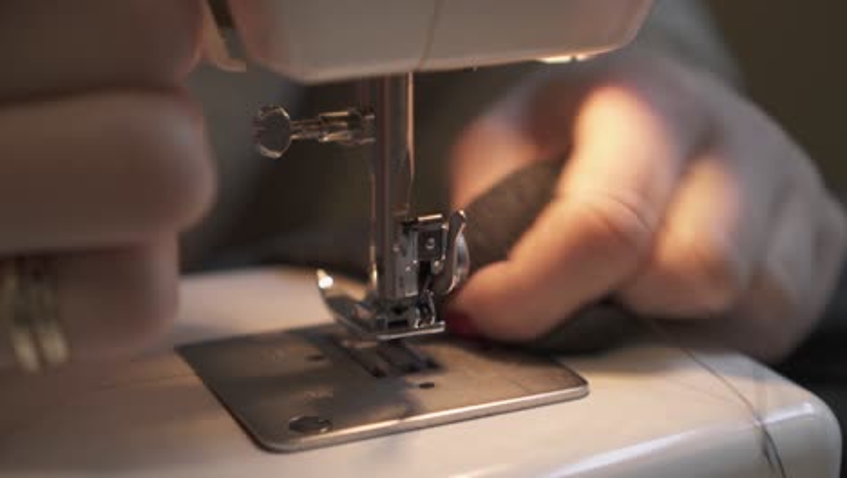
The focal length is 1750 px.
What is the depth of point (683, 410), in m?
0.337
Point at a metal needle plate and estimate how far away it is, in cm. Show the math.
Position in the image: (368, 384)
Edge pixels: (209, 384), (585, 384)
Span in the image = 585 - 209 = 376 px
Real span ~ 7.4 cm
Depth = focal length * real span / span in the image = 1750 * 7.4 / 376 = 34.4 cm
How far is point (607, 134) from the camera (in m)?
0.363
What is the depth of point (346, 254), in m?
0.417
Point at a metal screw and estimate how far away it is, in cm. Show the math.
Position in the image: (310, 129)
Edge pixels: (254, 131), (371, 125)
Span in the image = sqrt((371 - 254)**2 + (131 - 125)**2) = 117 px
Real span ~ 2.2 cm
Depth = focal length * real span / span in the image = 1750 * 2.2 / 117 = 32.9 cm
